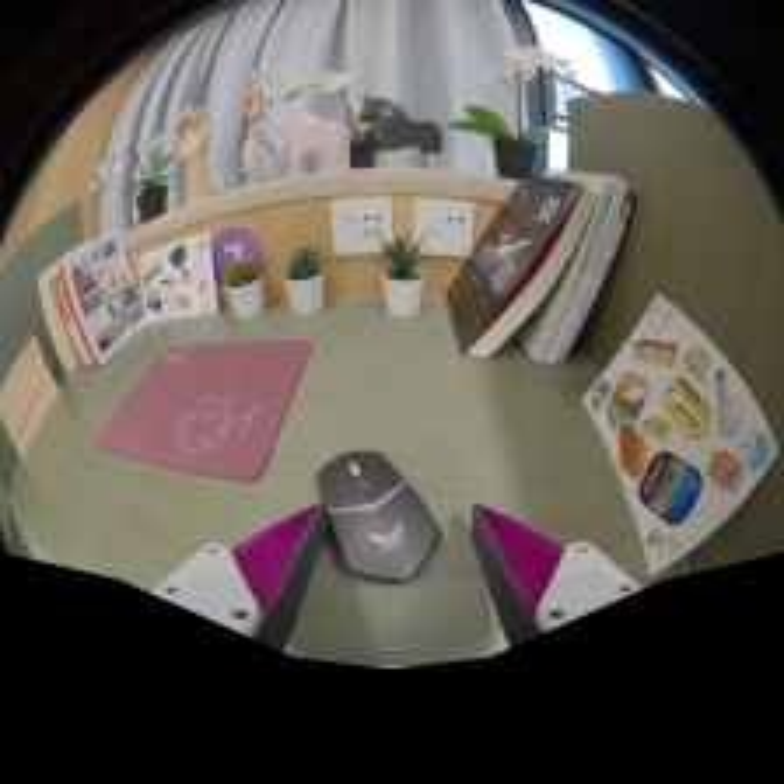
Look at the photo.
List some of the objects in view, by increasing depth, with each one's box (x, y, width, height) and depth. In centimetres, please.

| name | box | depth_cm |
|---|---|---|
| gray computer mouse | [318, 452, 123, 132] | 16.7 |
| red mouse pad | [98, 340, 214, 140] | 28.2 |
| black hardcover book | [444, 175, 140, 179] | 31.8 |
| pink animal figurine | [280, 112, 70, 63] | 37.9 |
| small potted succulent | [374, 238, 50, 77] | 40.1 |
| white power outlet | [332, 196, 60, 60] | 40.5 |
| white power outlet | [413, 200, 63, 56] | 40.5 |
| small potted succulent | [287, 245, 35, 70] | 41.2 |
| small potted succulent | [228, 259, 34, 59] | 41.3 |
| purple round card | [214, 228, 52, 59] | 41.9 |
| sticker sheet | [136, 234, 81, 88] | 44.0 |

